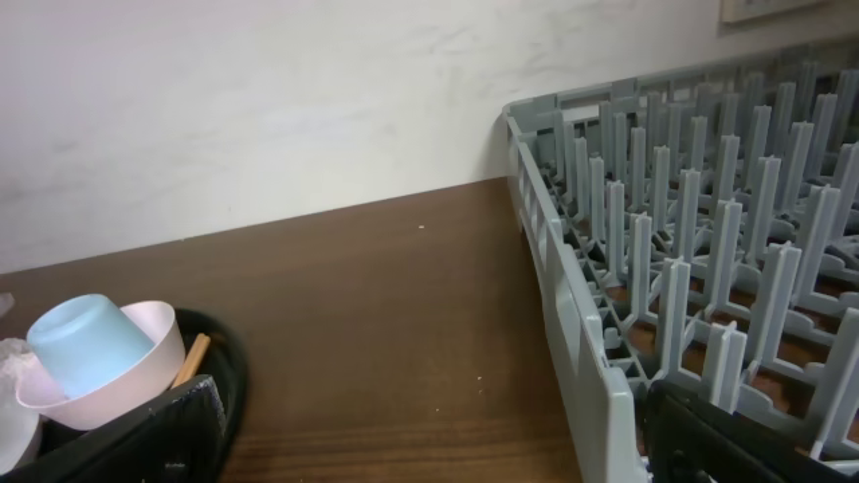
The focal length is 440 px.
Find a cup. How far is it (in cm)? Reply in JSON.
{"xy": [87, 341], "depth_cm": 32.0}
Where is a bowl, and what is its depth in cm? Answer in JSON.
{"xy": [85, 411], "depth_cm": 31.5}
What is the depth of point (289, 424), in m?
0.314
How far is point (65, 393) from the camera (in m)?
0.335
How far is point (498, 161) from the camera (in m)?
0.599
